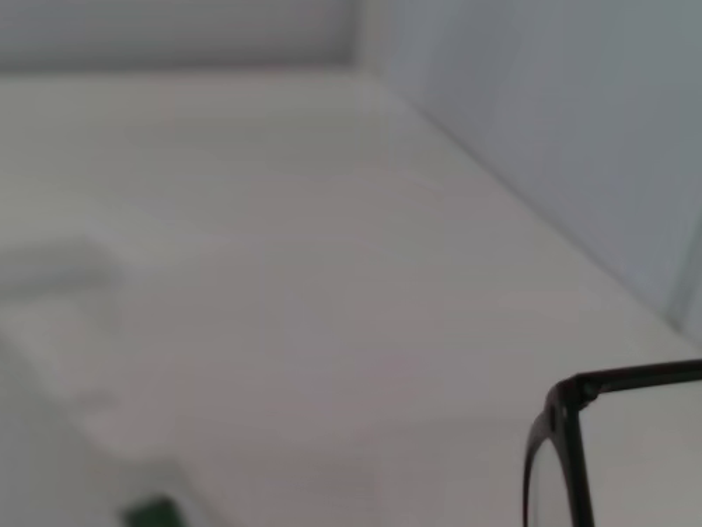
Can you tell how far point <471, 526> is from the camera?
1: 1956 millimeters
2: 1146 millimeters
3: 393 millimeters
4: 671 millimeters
3
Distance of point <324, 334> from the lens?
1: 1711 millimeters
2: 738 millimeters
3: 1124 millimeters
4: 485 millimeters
4
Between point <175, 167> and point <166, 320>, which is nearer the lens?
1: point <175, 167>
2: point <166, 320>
2
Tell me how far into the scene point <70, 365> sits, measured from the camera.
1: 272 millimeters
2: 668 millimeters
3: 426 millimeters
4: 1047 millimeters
3
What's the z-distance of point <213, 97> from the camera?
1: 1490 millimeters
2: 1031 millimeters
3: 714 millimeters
3
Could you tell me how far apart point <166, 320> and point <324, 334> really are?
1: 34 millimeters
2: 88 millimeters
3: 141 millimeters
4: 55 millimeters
2
